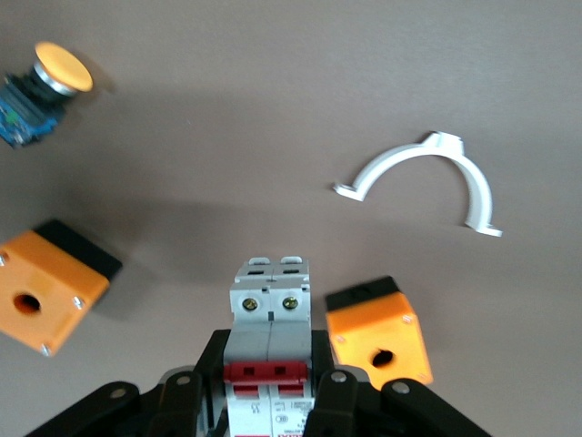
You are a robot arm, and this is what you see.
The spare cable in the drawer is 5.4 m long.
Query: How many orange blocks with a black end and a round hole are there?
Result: There are two orange blocks like that.
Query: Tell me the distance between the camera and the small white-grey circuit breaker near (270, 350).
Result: 14.3 cm
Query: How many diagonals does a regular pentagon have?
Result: A regular pentagon has five diagonals.
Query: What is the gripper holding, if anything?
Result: The gripper is holding a white-grey circuit breaker with a red switch.
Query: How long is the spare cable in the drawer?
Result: 5.4 m
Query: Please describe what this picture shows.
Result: A black gripper holds a circuit breaker above a plain grey surface, with two orange and black blocks, a yellow-topped push button and a curved white plastic piece nearby.
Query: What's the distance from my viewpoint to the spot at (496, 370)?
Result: 39.0 cm
